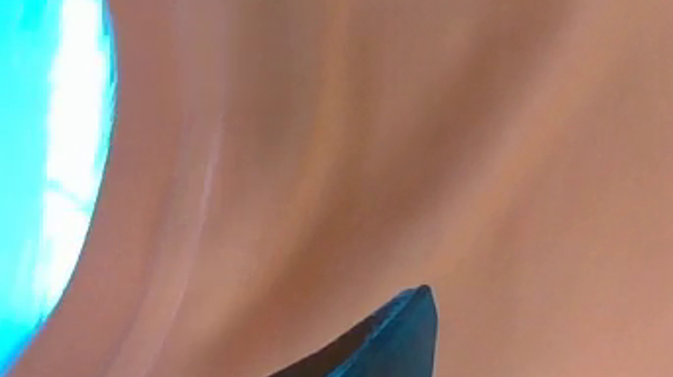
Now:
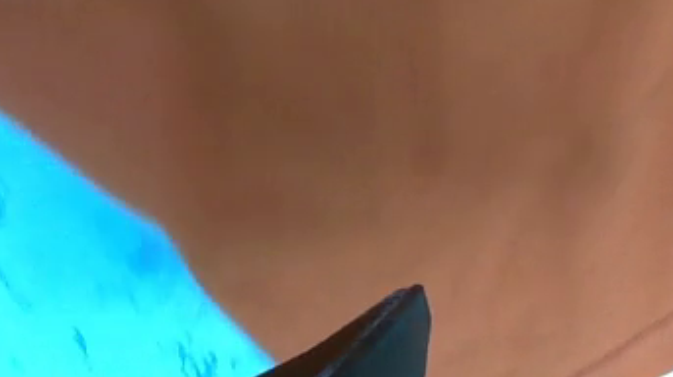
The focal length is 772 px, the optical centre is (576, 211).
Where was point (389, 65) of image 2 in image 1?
out of view
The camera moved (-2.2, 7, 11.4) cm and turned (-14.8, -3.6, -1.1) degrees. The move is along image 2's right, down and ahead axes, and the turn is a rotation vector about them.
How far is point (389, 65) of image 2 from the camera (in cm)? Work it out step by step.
Same point in image 1: out of view, so can't triangulate
Depth by eye ≈ 14.9 cm
